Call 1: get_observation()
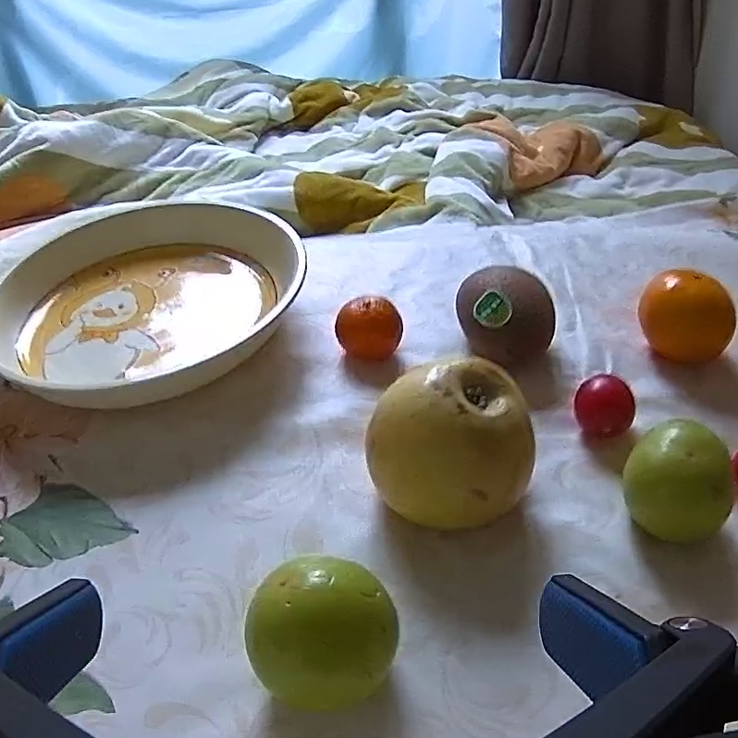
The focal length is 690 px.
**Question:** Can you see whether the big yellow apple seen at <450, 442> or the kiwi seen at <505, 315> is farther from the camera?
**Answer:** Of the pair the big yellow apple seen at <450, 442> and the kiwi seen at <505, 315>, the one farther out is the kiwi.

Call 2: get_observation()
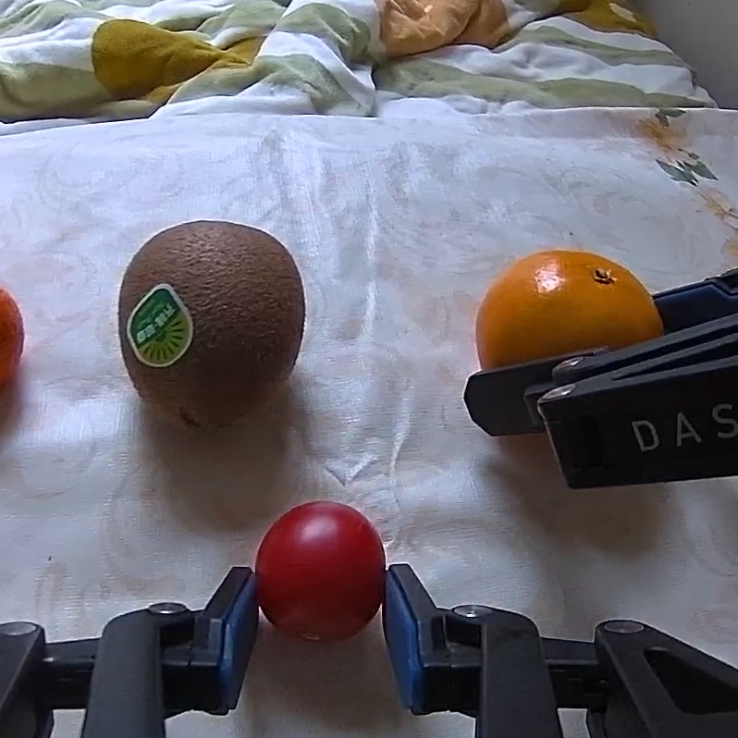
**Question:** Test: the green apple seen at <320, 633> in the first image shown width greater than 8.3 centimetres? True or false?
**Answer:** false

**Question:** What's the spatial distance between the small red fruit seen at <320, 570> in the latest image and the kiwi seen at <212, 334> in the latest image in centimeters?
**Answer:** The actual distance between the small red fruit seen at <320, 570> in the latest image and the kiwi seen at <212, 334> in the latest image is close to 6.5 centimetres.

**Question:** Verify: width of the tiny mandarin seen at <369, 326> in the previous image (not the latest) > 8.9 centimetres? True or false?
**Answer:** false

